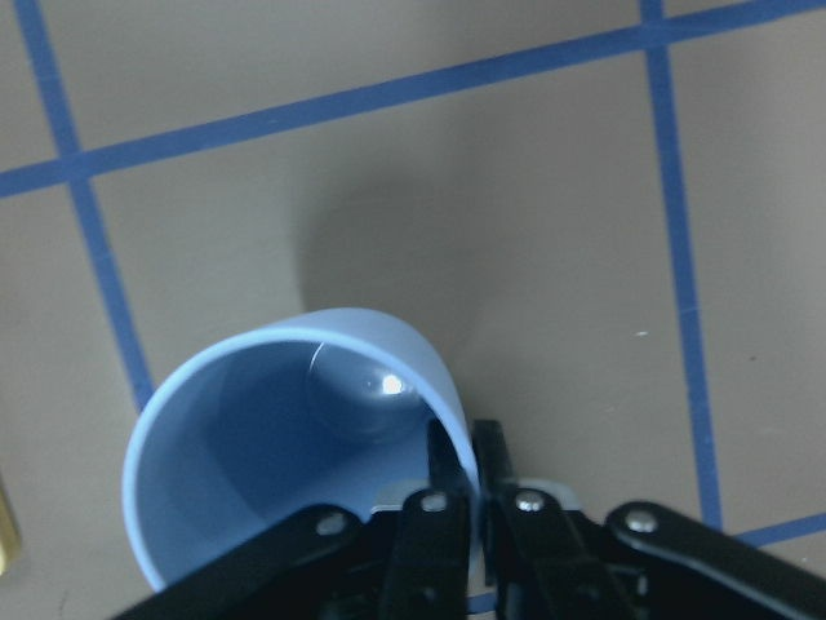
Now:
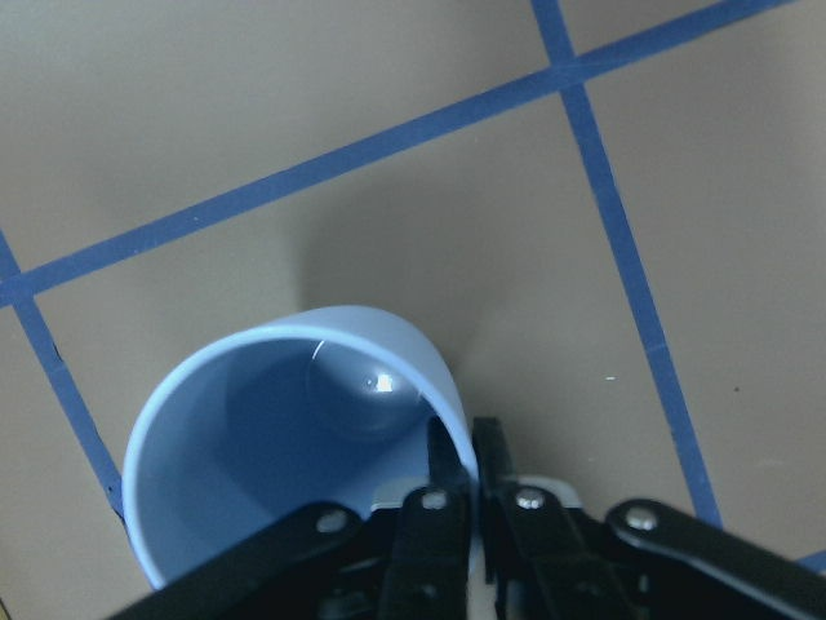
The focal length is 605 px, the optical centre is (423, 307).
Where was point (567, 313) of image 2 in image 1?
[614, 265]
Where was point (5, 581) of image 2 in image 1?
[16, 467]
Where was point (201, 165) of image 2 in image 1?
[286, 68]
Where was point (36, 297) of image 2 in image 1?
[93, 179]
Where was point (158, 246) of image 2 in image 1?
[228, 143]
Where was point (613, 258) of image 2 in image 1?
[665, 219]
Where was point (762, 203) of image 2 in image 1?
[806, 186]
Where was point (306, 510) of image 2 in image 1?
on the gripper
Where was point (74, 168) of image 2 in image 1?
[153, 50]
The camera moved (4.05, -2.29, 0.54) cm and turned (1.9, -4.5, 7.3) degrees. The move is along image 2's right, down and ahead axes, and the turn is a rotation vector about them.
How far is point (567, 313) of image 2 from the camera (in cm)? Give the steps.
Match in image 1: (614, 265)
Lens distortion: small
With the camera's turn undone = (614, 265) rotated by (-1.9, 4.5, -7.3) degrees = (661, 257)
Disparity in x = 661 - 567 = 94 px
Pixels from centre = 661 - 423 = 238 px
Depth = (focal length * move right - pixels from centre * move ahead) / disparity = (605 * 4.05 - 238 * 0.54) / 94 = (2450.25 - 128.52) / 94 = 2321.73 / 94 = 24.7 cm
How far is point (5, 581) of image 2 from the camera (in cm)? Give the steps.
Match in image 1: (16, 467)
Lens distortion: small
With the camera's turn undone = (16, 467) rotated by (-1.9, 4.5, -7.3) degrees = (101, 527)
Disparity in x = 101 - 5 = 96 px
Pixels from centre = 101 - 423 = -322 px
Depth = (focal length * move right - pixels from centre * move ahead) / disparity = (605 * 4.05 - (-322) * 0.54) / 96 = (2450.25 - (-173.88)) / 96 = 2624.13 / 96 = 27.3 cm
